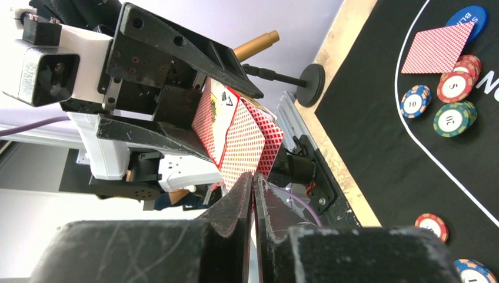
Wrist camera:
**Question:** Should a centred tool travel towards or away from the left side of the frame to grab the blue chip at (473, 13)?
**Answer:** away from

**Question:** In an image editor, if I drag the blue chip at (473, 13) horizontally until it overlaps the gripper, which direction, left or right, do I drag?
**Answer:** left

